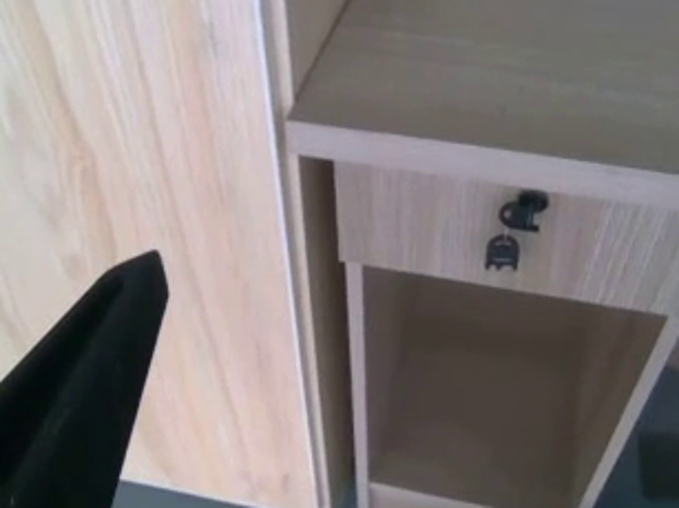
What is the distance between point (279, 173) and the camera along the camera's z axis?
54.5 centimetres

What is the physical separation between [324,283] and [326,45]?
214 mm

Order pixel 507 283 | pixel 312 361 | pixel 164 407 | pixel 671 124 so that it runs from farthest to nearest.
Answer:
1. pixel 164 407
2. pixel 312 361
3. pixel 507 283
4. pixel 671 124

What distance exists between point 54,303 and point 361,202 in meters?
0.37

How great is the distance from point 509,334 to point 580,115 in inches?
24.41

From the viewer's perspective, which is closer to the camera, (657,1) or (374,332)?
(657,1)

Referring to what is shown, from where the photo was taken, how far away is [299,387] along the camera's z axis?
739mm

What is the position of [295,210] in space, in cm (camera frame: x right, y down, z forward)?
(-3.5, -3.2, 57.7)

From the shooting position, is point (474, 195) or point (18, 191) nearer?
point (474, 195)

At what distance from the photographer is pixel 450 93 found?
1.743ft

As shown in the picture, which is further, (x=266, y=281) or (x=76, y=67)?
(x=266, y=281)

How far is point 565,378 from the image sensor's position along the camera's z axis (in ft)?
3.37

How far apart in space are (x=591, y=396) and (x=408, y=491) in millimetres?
268

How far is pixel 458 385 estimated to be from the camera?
1026 mm

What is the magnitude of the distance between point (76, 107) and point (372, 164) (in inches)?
8.91

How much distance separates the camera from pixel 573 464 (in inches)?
36.24

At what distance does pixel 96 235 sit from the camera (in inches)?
25.55

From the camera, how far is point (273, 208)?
0.57 metres

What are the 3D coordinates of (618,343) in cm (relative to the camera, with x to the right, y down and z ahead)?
(30.5, 9.9, 77.3)

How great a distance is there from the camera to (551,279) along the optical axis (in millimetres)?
566

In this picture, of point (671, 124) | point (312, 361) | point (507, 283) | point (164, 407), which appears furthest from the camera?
point (164, 407)

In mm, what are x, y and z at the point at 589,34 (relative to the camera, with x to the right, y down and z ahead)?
(201, -176, 583)

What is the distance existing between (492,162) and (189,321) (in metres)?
0.35
